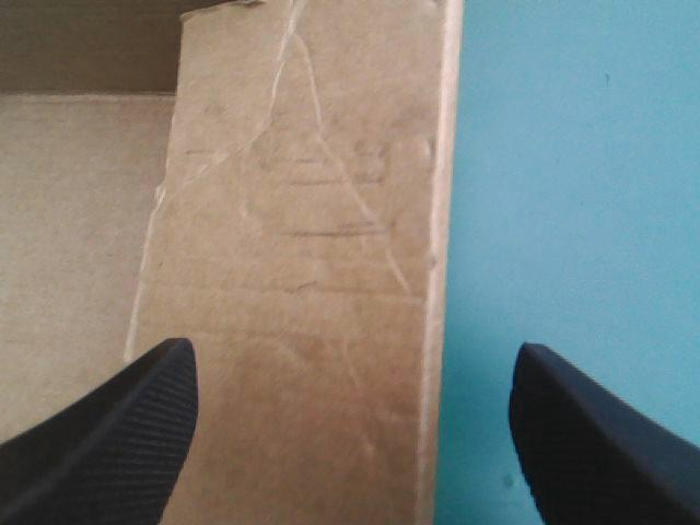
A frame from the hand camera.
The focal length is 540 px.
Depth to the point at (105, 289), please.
About 0.252 m
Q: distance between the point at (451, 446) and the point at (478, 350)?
About 0.040 m
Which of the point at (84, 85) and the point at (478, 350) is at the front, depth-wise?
The point at (478, 350)
